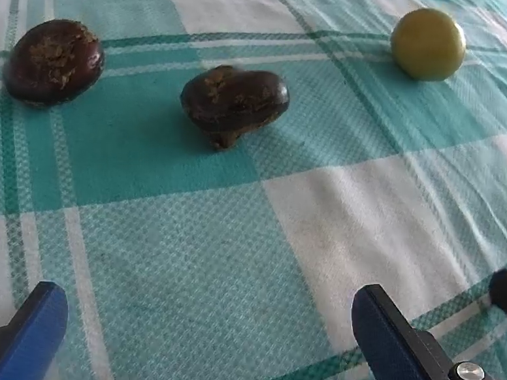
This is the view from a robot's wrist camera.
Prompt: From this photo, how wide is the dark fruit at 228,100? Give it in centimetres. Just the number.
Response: 3.7

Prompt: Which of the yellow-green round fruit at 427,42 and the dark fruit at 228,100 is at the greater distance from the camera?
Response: yellow-green round fruit

